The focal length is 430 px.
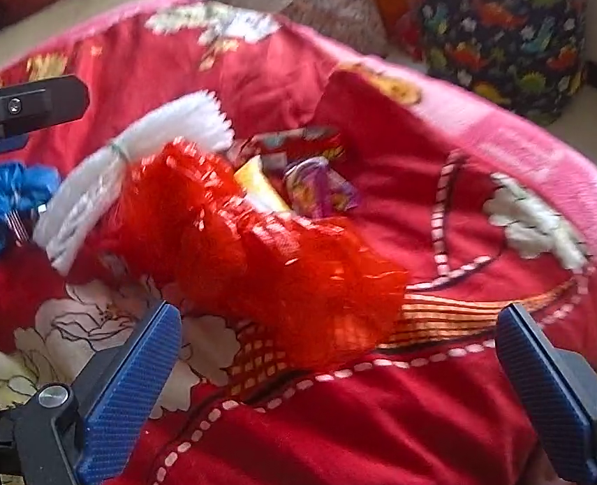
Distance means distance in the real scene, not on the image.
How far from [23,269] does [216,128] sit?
147mm

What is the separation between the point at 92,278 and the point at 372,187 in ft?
0.582

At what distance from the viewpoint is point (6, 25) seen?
3.395 feet

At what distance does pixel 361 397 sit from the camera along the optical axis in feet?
0.574

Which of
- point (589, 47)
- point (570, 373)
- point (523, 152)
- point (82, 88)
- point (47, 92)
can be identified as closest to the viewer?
point (570, 373)

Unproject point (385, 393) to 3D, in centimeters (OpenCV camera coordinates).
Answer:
(3.6, 6.6, 17.6)

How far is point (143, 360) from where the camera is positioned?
0.321 feet

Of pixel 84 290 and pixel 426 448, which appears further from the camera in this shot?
pixel 84 290

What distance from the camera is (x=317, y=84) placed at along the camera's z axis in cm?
32.6

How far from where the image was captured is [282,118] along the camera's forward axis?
0.986 ft

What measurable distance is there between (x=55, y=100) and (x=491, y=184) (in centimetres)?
23.1

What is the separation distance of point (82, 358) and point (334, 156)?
190 mm

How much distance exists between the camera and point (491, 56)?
0.957 m

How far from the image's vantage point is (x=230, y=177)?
192 mm

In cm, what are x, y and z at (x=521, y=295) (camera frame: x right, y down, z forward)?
(11.3, 3.0, 19.8)

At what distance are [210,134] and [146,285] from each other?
97 mm

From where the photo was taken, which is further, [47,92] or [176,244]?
[176,244]

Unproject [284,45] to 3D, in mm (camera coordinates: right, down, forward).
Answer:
(-16, -186, 376)

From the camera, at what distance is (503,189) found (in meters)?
0.230

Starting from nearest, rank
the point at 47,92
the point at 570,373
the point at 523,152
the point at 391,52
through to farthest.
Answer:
the point at 570,373, the point at 47,92, the point at 523,152, the point at 391,52

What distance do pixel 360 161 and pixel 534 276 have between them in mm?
131

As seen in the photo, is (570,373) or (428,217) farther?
(428,217)

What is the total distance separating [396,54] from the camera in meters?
1.409
